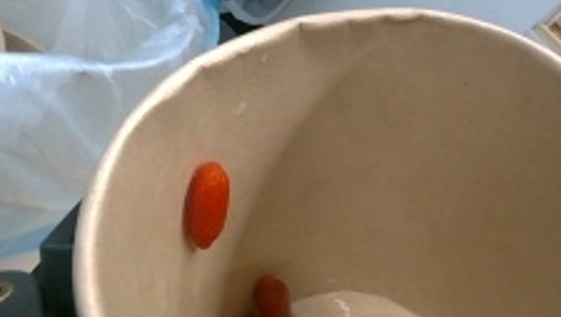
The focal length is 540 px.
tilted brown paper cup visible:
1
